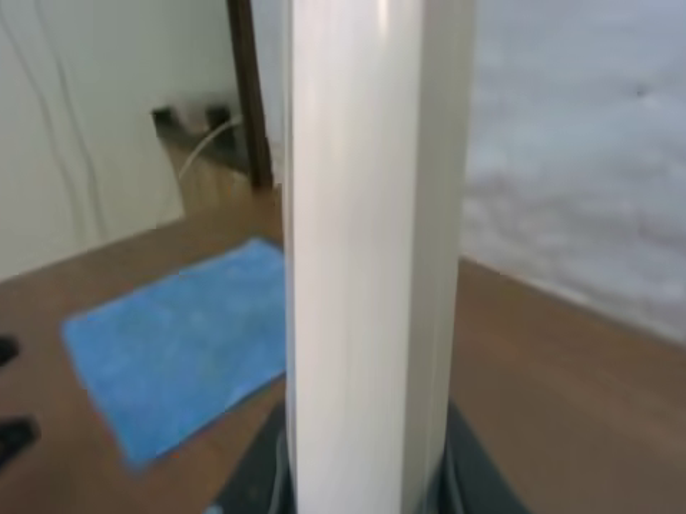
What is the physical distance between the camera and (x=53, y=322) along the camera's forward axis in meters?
0.63

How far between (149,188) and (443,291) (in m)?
1.77

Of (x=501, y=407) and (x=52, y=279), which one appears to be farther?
(x=52, y=279)

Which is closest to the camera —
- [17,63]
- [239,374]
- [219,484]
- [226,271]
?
[219,484]

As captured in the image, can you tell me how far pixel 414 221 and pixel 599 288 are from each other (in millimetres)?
557

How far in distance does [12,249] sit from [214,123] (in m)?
0.75

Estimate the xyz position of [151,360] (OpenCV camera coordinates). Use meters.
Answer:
(-0.219, 0.118, 0.543)

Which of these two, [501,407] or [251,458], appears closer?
[251,458]

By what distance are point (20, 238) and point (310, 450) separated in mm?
1742

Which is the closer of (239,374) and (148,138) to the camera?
(239,374)

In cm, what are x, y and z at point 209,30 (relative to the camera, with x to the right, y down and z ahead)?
(-45.4, -77.5, 162.3)

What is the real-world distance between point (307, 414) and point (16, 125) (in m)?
1.68

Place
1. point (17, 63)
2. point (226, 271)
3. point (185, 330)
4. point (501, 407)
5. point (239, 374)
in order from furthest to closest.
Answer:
point (17, 63) → point (226, 271) → point (185, 330) → point (239, 374) → point (501, 407)

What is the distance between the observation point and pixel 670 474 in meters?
0.36

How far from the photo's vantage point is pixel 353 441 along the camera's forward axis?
0.219 ft

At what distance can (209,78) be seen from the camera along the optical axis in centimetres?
167.7

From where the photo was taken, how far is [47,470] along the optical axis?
0.43 metres

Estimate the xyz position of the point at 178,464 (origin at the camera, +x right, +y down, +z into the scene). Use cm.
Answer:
(-14.6, 18.5, 42.0)

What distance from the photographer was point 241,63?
3.341 ft

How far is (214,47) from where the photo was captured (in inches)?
65.01

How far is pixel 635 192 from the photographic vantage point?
1.546 feet

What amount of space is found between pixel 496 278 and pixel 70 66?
1.43 metres

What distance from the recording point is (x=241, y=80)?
1.04 m
